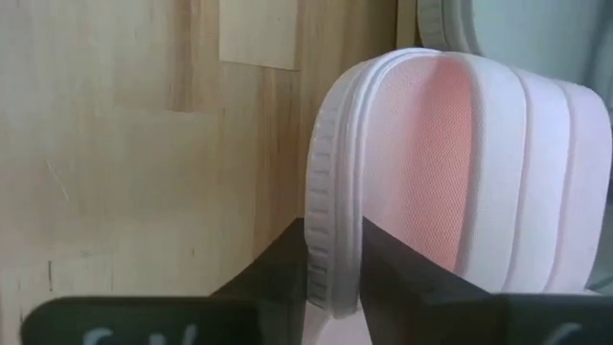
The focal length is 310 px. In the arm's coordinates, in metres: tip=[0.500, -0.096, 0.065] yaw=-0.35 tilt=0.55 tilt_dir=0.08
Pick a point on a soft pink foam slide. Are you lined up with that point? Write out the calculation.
Soft pink foam slide: at (450, 172)
Going straight down, the gripper lands at: (261, 192)
Offset right in the image ≈ 0.037 m
Offset up in the image ≈ 0.020 m
Image right, in the arm's axes = (cos(yaw), sin(yaw)) = (cos(-0.35), sin(-0.35)) = (0.939, -0.343)
Image up, in the arm's axes = (-sin(yaw), cos(yaw)) = (0.343, 0.939)
Move = offset right × image right + offset up × image up = 0.037 × (0.939, -0.343) + 0.020 × (0.343, 0.939) = (0.042, 0.006) m
New position = tip + move = (0.500, -0.096) + (0.042, 0.006) = (0.542, -0.090) m
Length of the move = √(0.042² + 0.006²) = 0.042 m
Lined up (within 0.02 m)? 0.042 ≥ 0.02, so no
